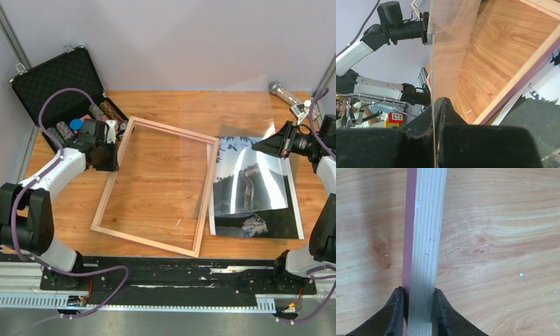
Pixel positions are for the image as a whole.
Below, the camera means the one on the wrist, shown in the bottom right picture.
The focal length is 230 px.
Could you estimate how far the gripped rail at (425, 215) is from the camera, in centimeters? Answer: 12.4 cm
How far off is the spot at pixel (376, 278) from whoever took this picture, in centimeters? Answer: 20.5 cm
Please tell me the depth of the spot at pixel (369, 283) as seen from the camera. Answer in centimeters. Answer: 20.4 cm
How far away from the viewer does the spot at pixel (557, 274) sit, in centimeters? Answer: 25.4 cm
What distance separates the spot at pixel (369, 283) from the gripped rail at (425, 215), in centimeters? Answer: 11.0 cm
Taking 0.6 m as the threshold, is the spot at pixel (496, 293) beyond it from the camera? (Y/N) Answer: N
